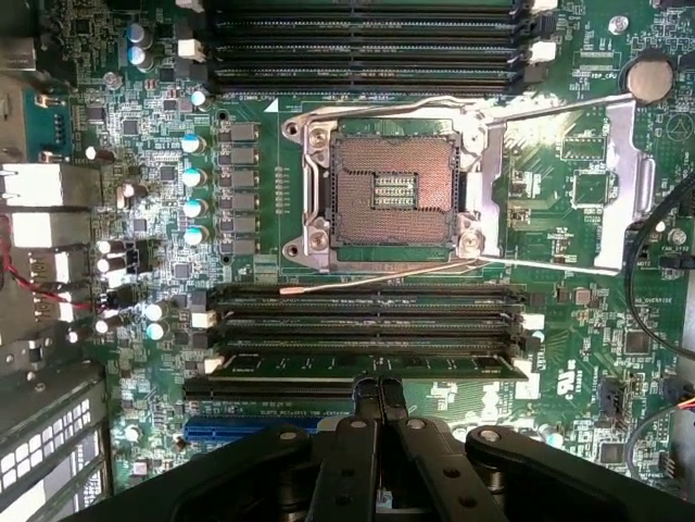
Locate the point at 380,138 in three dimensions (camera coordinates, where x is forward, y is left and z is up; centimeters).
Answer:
(19.3, -1.5, 5.7)

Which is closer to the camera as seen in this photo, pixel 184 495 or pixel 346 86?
pixel 184 495

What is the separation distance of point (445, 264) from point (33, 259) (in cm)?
18.3

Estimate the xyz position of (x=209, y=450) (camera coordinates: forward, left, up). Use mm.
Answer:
(216, 70, -94)

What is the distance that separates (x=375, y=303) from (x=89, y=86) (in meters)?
0.166

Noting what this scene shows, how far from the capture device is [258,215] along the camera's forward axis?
0.200 metres

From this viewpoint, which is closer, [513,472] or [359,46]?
[513,472]

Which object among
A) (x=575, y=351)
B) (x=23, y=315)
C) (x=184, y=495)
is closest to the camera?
(x=184, y=495)

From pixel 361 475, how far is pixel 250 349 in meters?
0.132

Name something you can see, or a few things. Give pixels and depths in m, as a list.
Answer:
- open processor socket (392, 191): 0.197 m
- ram (327, 367): 0.189 m

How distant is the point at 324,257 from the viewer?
20.0 centimetres

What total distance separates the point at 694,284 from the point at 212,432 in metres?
0.242

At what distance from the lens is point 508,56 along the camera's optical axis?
186 millimetres

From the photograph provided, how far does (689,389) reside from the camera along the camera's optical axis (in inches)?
7.97

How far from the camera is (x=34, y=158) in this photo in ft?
0.608

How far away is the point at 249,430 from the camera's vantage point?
20.5cm

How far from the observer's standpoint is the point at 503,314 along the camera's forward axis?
0.200 meters

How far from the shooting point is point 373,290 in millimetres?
201
